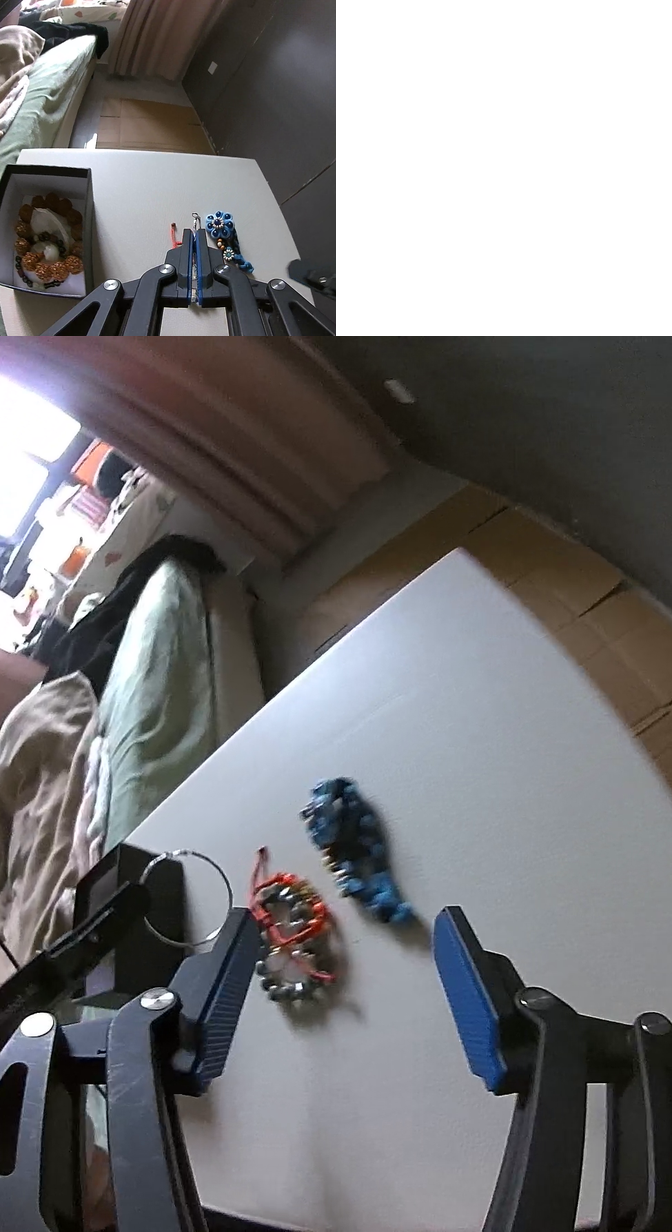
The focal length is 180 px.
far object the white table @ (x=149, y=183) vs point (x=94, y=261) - the white table @ (x=149, y=183)
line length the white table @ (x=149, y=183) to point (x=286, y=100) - 67.8cm
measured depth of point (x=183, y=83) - 149.5cm
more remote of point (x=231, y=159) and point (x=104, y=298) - point (x=231, y=159)
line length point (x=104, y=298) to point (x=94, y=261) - 11.7cm
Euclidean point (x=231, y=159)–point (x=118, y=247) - 24.6cm
